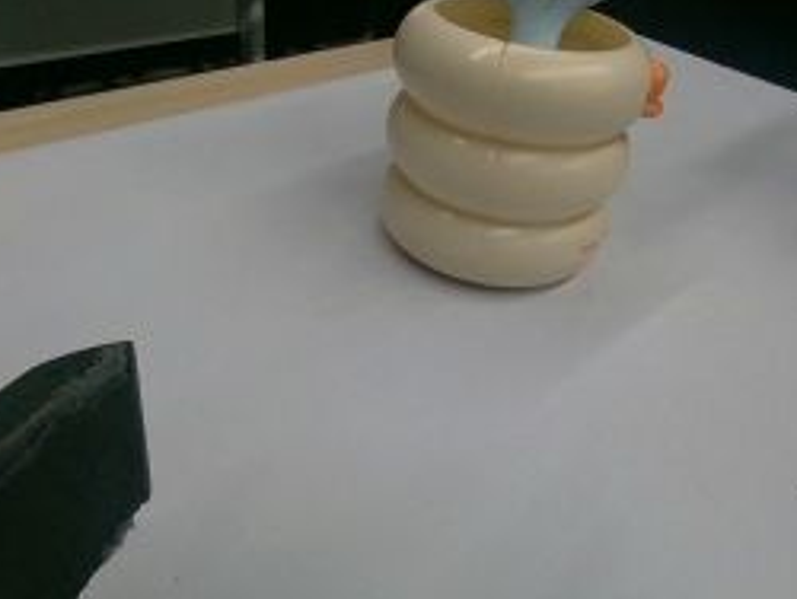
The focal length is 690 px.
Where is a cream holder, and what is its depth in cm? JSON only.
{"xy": [511, 113], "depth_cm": 24.5}
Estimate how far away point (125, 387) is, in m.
0.080
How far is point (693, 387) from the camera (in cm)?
26.7
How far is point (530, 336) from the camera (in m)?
0.278
